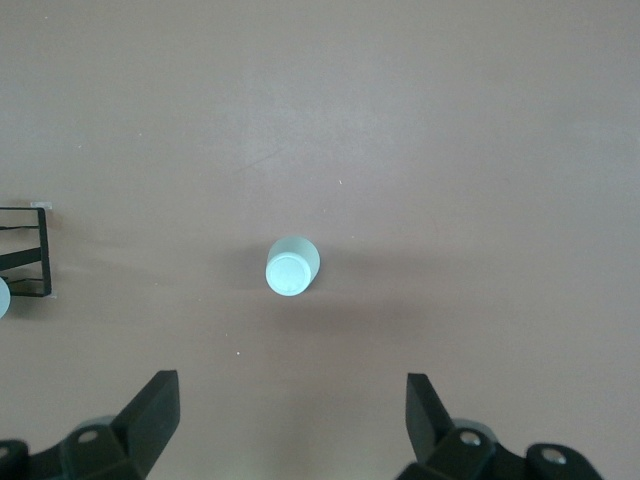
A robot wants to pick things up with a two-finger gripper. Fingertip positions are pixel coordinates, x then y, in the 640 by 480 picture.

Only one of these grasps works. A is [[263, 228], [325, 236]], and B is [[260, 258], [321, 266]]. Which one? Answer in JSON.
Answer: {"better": "B", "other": "misses"}

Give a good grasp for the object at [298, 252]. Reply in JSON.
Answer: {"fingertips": [[264, 254], [320, 276]]}

